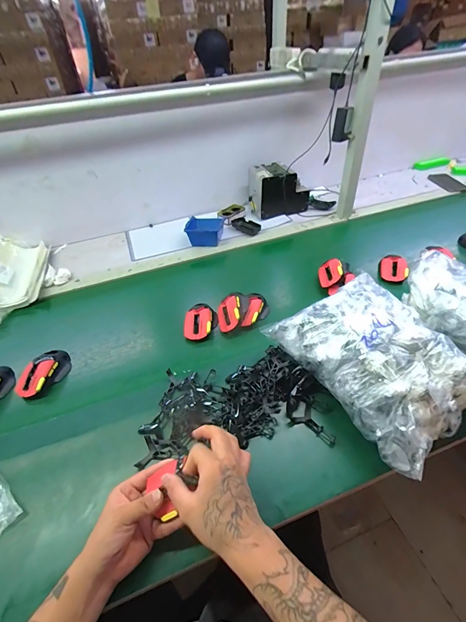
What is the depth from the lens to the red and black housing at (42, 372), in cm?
64.4
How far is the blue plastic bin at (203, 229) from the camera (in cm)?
102.9
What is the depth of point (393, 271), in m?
0.82
